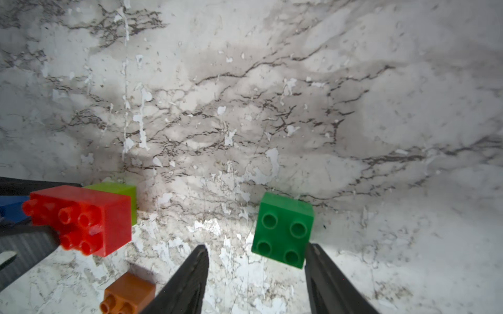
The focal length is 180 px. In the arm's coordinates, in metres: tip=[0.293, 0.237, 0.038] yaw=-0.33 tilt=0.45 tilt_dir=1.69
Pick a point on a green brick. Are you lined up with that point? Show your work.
Green brick: pixel (285, 220)
Spot straight below the gripper: (255, 251)
Error right in the picture ~ 0.017 m
Error up in the picture ~ 0.018 m
Picture right, in the arm's axes = (cos(yaw), sin(yaw)) = (cos(-0.33), sin(-0.33)) = (0.946, -0.324)
Picture up, in the arm's axes = (-sin(yaw), cos(yaw)) = (0.324, 0.946)
Move = error right * picture right + error up * picture up = 0.017 * (0.946, -0.324) + 0.018 * (0.324, 0.946) = (0.022, 0.012) m
Target = tip + move = (0.293, 0.237) + (0.022, 0.012) = (0.315, 0.249) m
Length of the move = sqrt(0.022**2 + 0.012**2) = 0.025 m
Lined up (within 0.02 m)? 0.025 >= 0.02, so no
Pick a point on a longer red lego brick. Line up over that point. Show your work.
Longer red lego brick: pixel (88, 215)
Spot straight below the gripper: (255, 251)
Error right in the picture ~ -0.095 m
Error up in the picture ~ 0.018 m
Picture right, in the arm's axes = (cos(yaw), sin(yaw)) = (cos(-0.33), sin(-0.33)) = (0.946, -0.324)
Picture up, in the arm's axes = (-sin(yaw), cos(yaw)) = (0.324, 0.946)
Move = error right * picture right + error up * picture up = -0.095 * (0.946, -0.324) + 0.018 * (0.324, 0.946) = (-0.084, 0.048) m
Target = tip + move = (0.293, 0.237) + (-0.084, 0.048) = (0.209, 0.285) m
Length of the move = sqrt((-0.084)**2 + 0.048**2) = 0.097 m
Lined up before moving (within 0.02 m)? 0.097 >= 0.02, so no
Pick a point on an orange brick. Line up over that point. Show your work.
Orange brick: pixel (130, 293)
Spot straight below the gripper: (255, 251)
Error right in the picture ~ -0.103 m
Error up in the picture ~ -0.054 m
Picture right, in the arm's axes = (cos(yaw), sin(yaw)) = (cos(-0.33), sin(-0.33)) = (0.946, -0.324)
Picture up, in the arm's axes = (-sin(yaw), cos(yaw)) = (0.324, 0.946)
Move = error right * picture right + error up * picture up = -0.103 * (0.946, -0.324) + (-0.054) * (0.324, 0.946) = (-0.115, -0.018) m
Target = tip + move = (0.293, 0.237) + (-0.115, -0.018) = (0.178, 0.219) m
Length of the move = sqrt((-0.115)**2 + (-0.018)**2) = 0.116 m
Lined up before moving (within 0.02 m)? 0.116 >= 0.02, so no
